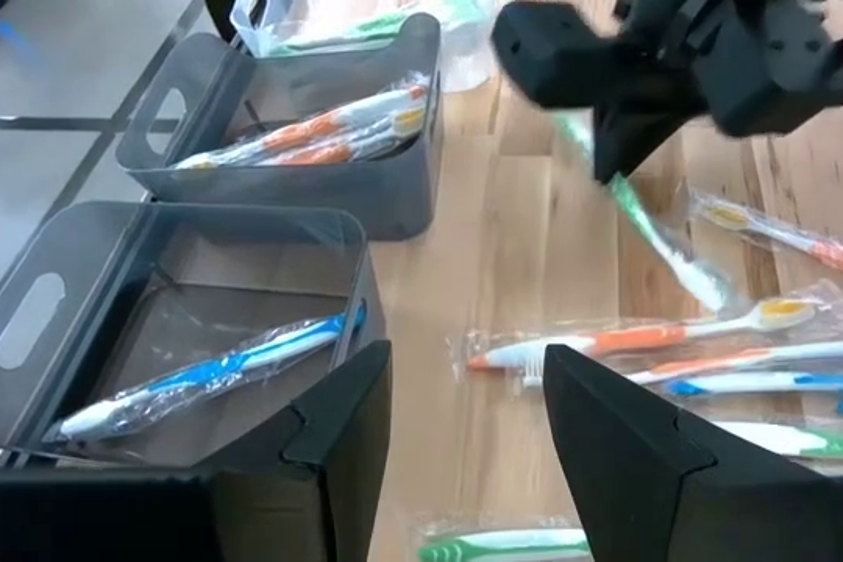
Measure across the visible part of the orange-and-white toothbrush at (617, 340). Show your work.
Physical span: about 19.2 cm
Endpoints: (469, 366), (815, 307)
Apparent span = sqrt((815 - 469)^2 + (366 - 307)^2) = 351 px
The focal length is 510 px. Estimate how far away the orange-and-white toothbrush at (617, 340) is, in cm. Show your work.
Distance = focal length * physical span / apparent span = 510 * 19.2 / 351 = 27.9 cm
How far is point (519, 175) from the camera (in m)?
0.358
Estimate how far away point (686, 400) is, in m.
0.260
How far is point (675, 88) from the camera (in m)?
0.267
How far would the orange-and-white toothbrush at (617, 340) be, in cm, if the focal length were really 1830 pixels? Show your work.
Distance = focal length * physical span / apparent span = 1830 * 19.2 / 351 = 100.1 cm
